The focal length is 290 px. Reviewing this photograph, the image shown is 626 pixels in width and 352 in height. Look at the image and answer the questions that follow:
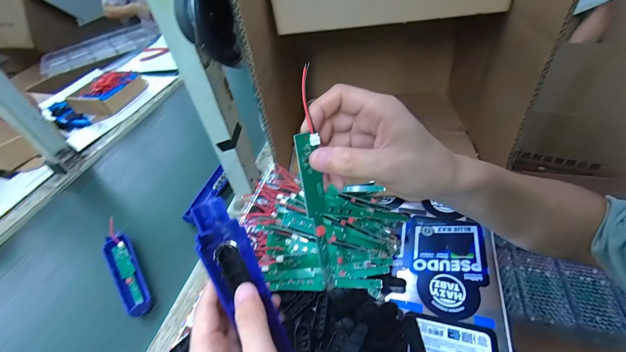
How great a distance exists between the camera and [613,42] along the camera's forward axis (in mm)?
705

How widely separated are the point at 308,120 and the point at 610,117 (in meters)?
1.050

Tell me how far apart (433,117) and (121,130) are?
2.685 ft

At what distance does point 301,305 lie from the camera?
13.85 inches

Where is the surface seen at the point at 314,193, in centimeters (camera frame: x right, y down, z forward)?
(0.1, 1.5, 23.4)

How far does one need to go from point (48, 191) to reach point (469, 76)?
2.929 feet

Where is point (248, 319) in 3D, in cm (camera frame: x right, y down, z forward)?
(-4.7, 10.5, 20.9)

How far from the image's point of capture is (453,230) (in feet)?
1.343

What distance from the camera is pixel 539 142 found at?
34.33 inches

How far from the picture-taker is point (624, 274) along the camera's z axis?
278 mm

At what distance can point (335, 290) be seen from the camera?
35.5cm

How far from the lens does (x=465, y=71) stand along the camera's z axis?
0.527m

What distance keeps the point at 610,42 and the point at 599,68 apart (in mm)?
63

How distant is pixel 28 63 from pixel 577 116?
2.852 meters

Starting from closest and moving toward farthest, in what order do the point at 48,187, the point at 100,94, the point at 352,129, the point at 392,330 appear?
the point at 352,129 < the point at 392,330 < the point at 48,187 < the point at 100,94

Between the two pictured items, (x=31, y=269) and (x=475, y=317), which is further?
(x=31, y=269)

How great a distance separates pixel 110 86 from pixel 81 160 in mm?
261

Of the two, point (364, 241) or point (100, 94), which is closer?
point (364, 241)

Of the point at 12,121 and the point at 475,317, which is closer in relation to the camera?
the point at 475,317

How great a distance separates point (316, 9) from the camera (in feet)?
1.796

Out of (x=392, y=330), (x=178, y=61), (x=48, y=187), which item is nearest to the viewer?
(x=392, y=330)

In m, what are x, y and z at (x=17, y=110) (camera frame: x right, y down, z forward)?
(-0.559, -0.124, 0.541)

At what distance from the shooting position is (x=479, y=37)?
0.440 metres
